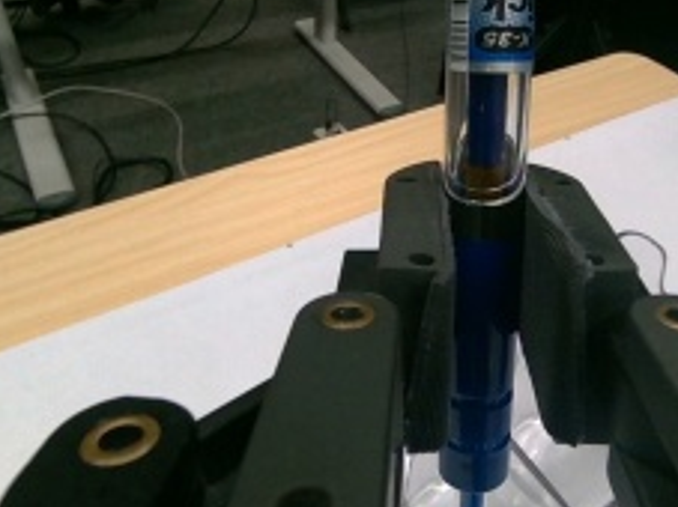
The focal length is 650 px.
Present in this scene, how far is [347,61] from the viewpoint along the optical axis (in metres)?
1.67

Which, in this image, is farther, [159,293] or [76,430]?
[159,293]

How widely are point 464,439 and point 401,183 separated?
5.0 centimetres

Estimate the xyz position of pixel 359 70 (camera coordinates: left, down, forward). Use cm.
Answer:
(-5.6, -46.8, 163.8)

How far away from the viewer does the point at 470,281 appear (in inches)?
4.10

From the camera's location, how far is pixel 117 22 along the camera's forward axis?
6.049 feet

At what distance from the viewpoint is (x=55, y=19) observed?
1.84 meters

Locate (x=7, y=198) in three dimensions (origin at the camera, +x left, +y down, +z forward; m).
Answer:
(0.636, -0.111, 1.358)

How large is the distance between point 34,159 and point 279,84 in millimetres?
571

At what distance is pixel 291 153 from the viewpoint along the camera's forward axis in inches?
16.94

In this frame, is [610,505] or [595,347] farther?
[610,505]

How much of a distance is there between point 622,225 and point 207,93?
1391mm

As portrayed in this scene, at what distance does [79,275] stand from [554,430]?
313mm

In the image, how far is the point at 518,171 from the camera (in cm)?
9.7

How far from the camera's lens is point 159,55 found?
1.73 metres

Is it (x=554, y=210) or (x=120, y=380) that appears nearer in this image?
(x=554, y=210)

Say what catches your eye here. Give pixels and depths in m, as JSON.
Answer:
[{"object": "blue pen", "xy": [482, 141], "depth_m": 0.095}]

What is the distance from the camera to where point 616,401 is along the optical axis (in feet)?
0.26
